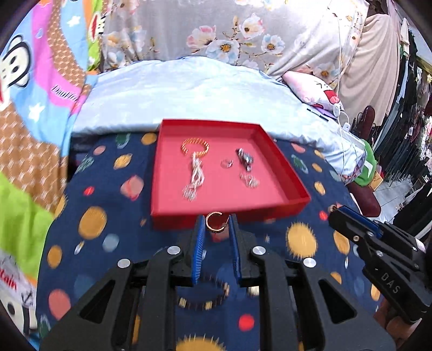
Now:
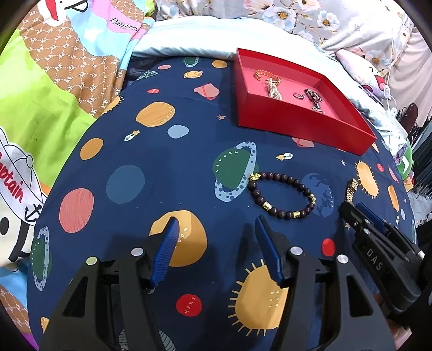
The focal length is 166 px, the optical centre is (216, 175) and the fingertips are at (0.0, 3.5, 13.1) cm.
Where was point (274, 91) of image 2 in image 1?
[197, 171]
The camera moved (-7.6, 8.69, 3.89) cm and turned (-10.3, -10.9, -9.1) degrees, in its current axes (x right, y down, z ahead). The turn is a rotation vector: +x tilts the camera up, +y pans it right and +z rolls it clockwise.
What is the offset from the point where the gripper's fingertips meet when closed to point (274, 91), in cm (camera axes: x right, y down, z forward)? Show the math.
Same point in image 1: (197, 171)
Lens distortion: too large to triangulate
Depth by eye ≈ 25.4 cm
Right of the camera ≈ 10.4 cm
Down from the camera ≈ -14.9 cm
From the fingertips = (right, down, depth) − fingertips = (10.4, -14.9, 25.4) − (0.0, 3.5, 13.1) = (10.4, -18.4, 12.3) cm
Is that point where the fingertips would close? no
